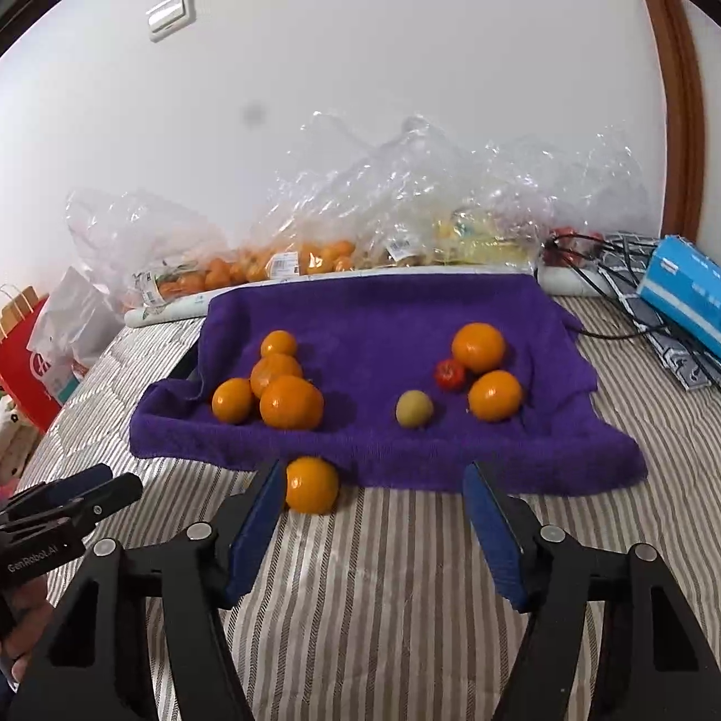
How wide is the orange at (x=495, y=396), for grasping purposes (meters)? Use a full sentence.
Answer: To fit around the orange at (x=495, y=396), the fingers should spread 0.037 meters.
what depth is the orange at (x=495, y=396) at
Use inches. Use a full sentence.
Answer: Measured from the camera, the orange at (x=495, y=396) is 8.2 inches away.
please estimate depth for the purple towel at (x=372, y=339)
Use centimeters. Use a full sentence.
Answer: The distance from the camera to the purple towel at (x=372, y=339) is 31.4 centimeters.
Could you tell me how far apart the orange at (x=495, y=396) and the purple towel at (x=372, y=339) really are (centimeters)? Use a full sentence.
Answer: The distance of the orange at (x=495, y=396) from the purple towel at (x=372, y=339) is about 14.0 centimeters.
